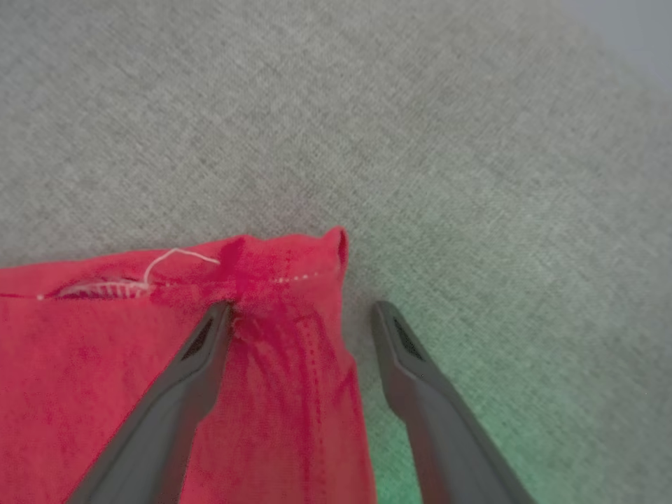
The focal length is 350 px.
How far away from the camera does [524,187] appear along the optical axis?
0.387 ft

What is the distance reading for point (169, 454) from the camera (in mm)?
60

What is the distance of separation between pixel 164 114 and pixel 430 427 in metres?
0.113

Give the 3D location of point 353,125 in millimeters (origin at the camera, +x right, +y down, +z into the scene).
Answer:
(5, -42, 115)

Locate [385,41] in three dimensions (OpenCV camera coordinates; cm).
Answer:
(1.6, -7.1, 11.8)

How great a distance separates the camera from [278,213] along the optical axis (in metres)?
0.110

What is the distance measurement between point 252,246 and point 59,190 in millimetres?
64

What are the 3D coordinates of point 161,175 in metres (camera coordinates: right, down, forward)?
(-0.055, -0.025, 0.104)

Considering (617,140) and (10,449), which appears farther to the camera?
(617,140)

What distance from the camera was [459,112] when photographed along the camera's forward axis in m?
0.119

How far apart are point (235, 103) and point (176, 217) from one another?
42 millimetres

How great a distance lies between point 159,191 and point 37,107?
1.93 inches

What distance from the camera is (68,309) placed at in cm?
9.3

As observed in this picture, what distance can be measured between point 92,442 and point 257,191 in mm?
88

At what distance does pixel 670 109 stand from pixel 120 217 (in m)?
0.186

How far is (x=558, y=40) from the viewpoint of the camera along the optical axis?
4.91 inches

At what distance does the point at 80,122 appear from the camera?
0.329ft

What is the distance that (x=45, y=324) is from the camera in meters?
0.092

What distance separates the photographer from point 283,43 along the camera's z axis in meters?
0.112
